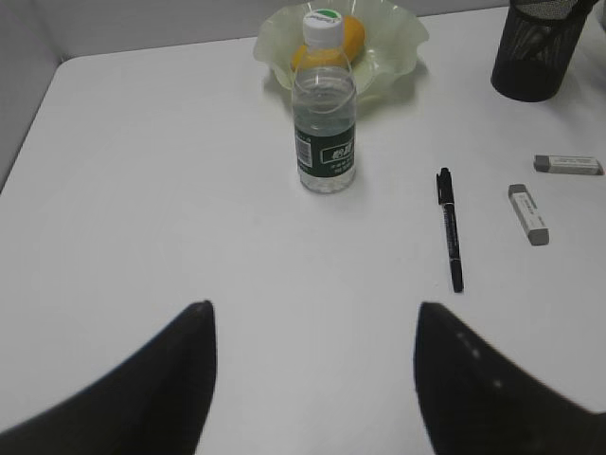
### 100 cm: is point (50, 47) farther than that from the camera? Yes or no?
No.

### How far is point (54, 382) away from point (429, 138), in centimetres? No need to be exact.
Approximately 43 cm.

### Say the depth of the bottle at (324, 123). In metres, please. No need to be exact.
Approximately 0.41 m.

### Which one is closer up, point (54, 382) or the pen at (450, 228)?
Point (54, 382).

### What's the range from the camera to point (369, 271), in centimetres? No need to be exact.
Approximately 41 cm.

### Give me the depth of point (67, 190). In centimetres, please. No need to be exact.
Approximately 50 cm.

